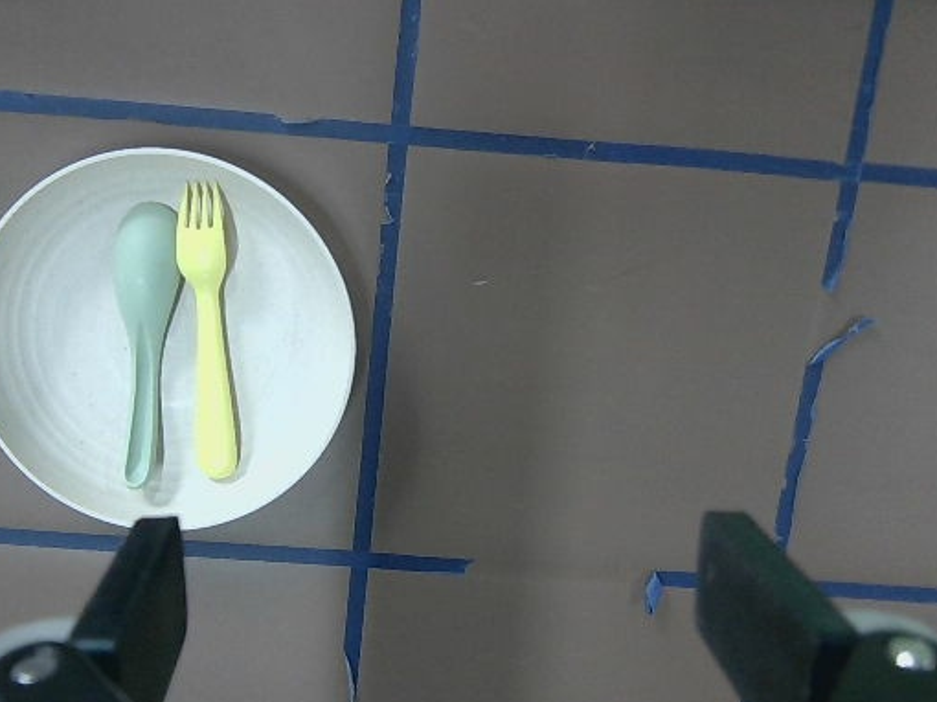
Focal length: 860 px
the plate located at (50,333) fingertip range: 34.3 cm
